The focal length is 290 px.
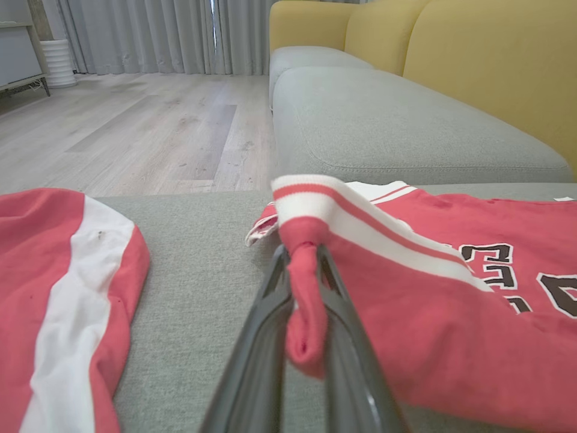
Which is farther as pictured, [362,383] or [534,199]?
[534,199]

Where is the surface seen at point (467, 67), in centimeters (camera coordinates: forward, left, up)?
(94.4, -58.8, 49.1)

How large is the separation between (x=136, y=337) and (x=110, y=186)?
3.676 feet

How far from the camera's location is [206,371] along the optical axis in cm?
14.8

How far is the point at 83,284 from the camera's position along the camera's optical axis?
179 millimetres

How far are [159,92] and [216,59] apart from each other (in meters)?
1.08

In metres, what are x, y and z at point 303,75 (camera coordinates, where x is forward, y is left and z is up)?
(1.131, -0.057, 0.535)

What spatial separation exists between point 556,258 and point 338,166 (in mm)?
335

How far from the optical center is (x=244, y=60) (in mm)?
3229

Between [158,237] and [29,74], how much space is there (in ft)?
8.86

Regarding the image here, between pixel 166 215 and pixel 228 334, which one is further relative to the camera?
pixel 166 215

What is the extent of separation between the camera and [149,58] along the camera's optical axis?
3.16 metres

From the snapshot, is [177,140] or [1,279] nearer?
[1,279]

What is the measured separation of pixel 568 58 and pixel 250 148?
3.829 ft

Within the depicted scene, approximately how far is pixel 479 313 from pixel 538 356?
3.7 centimetres

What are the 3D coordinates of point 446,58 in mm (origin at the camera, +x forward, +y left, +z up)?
(1061, -579, 583)

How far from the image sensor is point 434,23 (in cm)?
114.6

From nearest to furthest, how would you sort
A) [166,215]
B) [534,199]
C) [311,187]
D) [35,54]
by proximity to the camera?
[311,187]
[166,215]
[534,199]
[35,54]

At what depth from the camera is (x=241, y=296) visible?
19.1cm

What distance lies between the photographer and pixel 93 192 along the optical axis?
1.06m

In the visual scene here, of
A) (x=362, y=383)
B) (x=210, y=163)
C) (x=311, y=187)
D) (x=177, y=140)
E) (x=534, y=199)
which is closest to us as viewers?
(x=362, y=383)

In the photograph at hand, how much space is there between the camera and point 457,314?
0.12m

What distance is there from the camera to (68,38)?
2.98m
